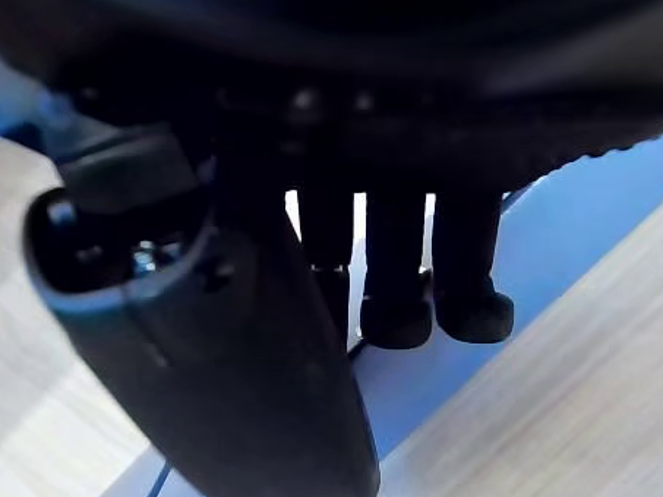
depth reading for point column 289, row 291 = 6.2 cm
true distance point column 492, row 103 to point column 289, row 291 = 3.5 cm
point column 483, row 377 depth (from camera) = 15.3 cm
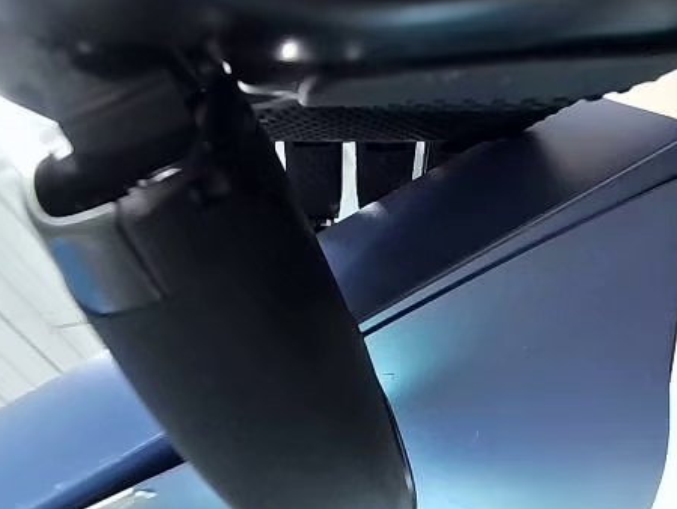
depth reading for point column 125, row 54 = 5.0 cm
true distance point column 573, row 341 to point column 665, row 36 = 9.1 cm
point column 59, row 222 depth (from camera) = 5.2 cm
